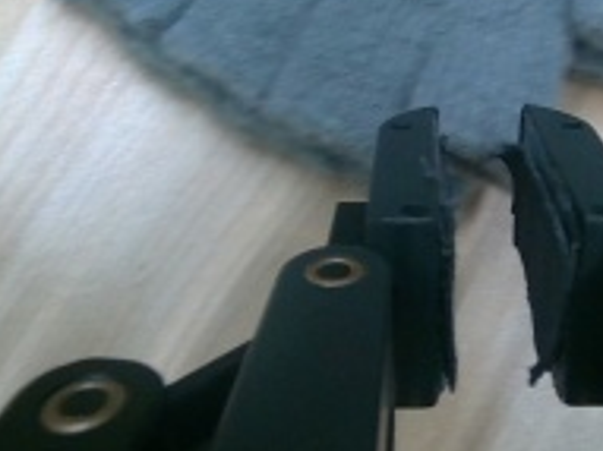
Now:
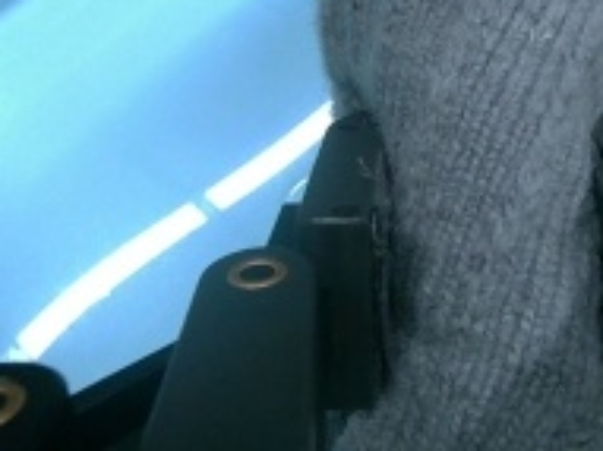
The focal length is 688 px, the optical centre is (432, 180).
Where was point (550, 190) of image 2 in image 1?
moved
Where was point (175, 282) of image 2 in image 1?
out of view
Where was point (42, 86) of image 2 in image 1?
out of view
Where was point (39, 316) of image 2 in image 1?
out of view
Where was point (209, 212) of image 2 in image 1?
out of view
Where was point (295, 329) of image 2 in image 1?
on the gripper
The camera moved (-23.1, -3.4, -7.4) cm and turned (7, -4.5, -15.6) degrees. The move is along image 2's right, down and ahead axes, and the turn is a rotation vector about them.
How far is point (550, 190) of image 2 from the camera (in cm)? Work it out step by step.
In image 1: it moved, so can't triangulate
Depth by eye: about 8.7 cm
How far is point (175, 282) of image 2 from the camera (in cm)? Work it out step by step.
In image 1: out of view, so can't triangulate
Depth by eye: about 18.1 cm
